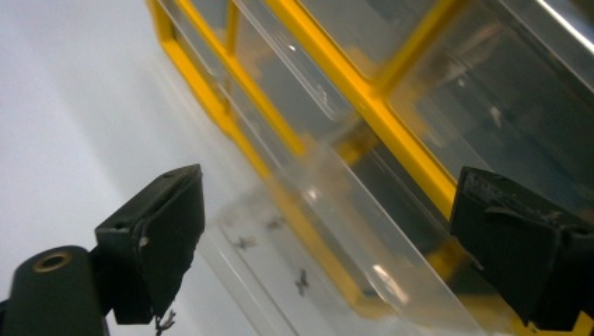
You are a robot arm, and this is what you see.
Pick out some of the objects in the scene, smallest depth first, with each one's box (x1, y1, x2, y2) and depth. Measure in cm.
1. small black part: [1, 246, 108, 336], 6.3 cm
2. small black part: [92, 165, 205, 325], 7.5 cm
3. small black part: [451, 167, 594, 330], 7.5 cm
4. clear plastic drawer: [298, 0, 436, 78], 13.8 cm
5. clear plastic drawer: [235, 0, 353, 141], 20.7 cm
6. clear plastic drawer: [228, 80, 293, 171], 26.5 cm
7. clear plastic drawer: [160, 0, 227, 83], 28.3 cm
8. small black part: [296, 269, 310, 297], 31.7 cm

